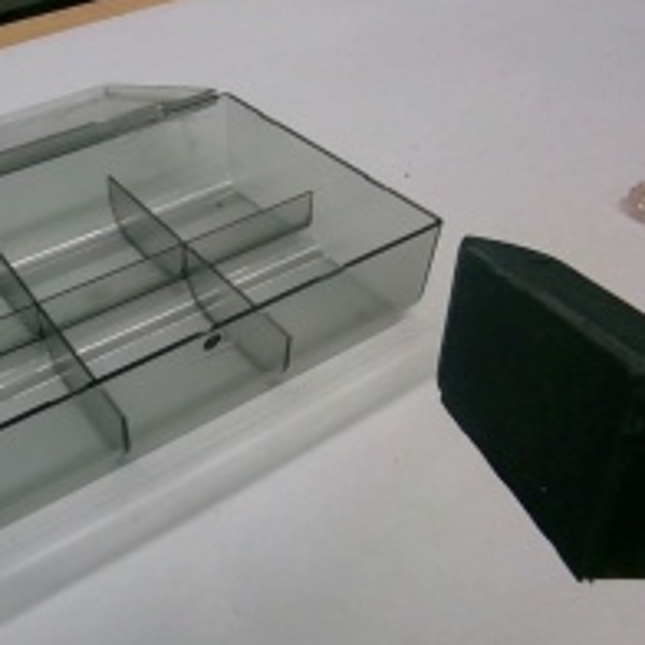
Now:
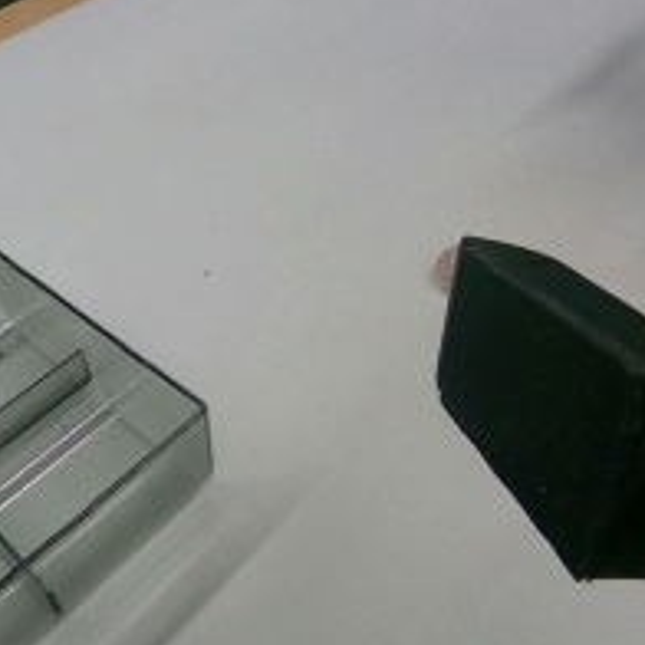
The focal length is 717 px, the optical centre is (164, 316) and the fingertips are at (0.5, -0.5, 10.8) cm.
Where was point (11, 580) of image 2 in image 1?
[253, 313]
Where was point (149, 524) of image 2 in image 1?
[353, 332]
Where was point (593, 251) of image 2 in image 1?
out of view
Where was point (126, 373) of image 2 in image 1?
[352, 209]
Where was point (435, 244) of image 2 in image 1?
[626, 183]
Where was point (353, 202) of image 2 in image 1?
[548, 143]
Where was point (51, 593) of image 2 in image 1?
[288, 343]
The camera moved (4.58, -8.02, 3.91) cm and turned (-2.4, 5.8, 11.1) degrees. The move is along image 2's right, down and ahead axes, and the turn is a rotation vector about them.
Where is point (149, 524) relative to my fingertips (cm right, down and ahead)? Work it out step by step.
Same point in image 1: (353, 332)
Lens distortion: small
Without the rotation = (353, 332) rotated by (2.4, -5.8, -11.1) degrees = (274, 273)
Parallax in y = 273 − 524 = -251 px
Pixels from centre = 273 − 316 = -43 px
Depth = (focal length × move down − pixels from centre × move ahead) / parallax = (717 × (-8.02) − (-43) × 3.91) / (-251) = (-5750.34 − (-168.13)) / (-251) = -5582.21 / (-251) = 22.2 cm
Right of the camera = (x − centre x) × depth / focal length = (149 − 164) × 22.2 / 717 = -0.5 cm
Down from the camera = (y − centre y) × depth / focal length = (524 − 316) × 22.2 / 717 = 6.4 cm
From the fingertips = (right, down, depth) − fingertips = (-0.5, 6.4, 22.2) − (0.5, -0.5, 10.8) = (-1.0, 6.9, 11.4) cm
Would the fingertips close on that exact spot? no
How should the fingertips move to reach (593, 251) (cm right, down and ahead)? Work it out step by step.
Same point in image 1: out of view, so can't triangulate
Depth by eye ≈ 28.3 cm
Right of the camera ≈ 17.1 cm
Down from the camera ≈ -2.6 cm
From the fingertips = (right, down, depth) − fingertips = (17.1, -2.6, 28.3) − (0.5, -0.5, 10.8) = (16.6, -2.1, 17.5) cm
Would the fingertips close on that exact spot? no
